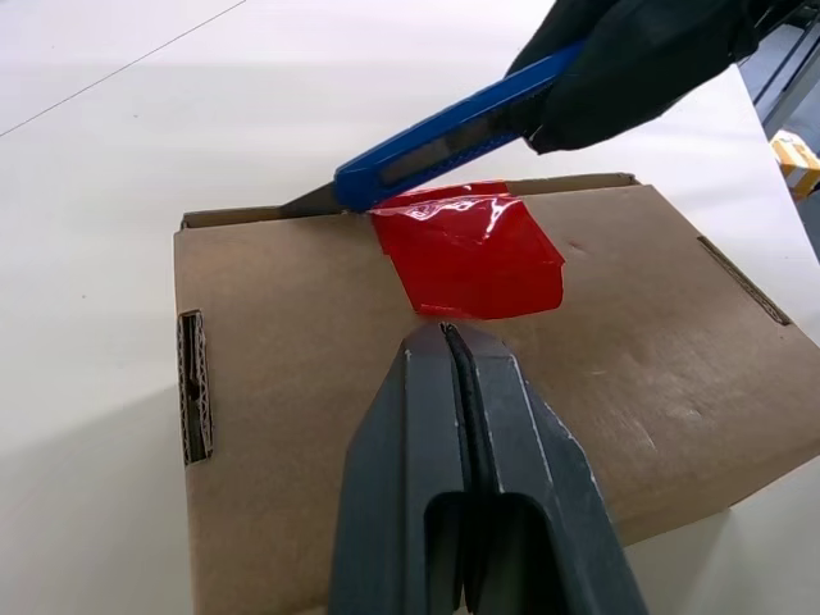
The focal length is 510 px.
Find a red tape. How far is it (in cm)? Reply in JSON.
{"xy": [470, 255], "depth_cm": 12.6}
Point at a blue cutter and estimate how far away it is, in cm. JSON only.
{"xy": [474, 127], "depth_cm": 13.0}
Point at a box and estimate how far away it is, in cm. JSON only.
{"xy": [675, 372], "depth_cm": 11.0}
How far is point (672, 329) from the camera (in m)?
0.119
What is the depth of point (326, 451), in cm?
8.9
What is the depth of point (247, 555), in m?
0.077
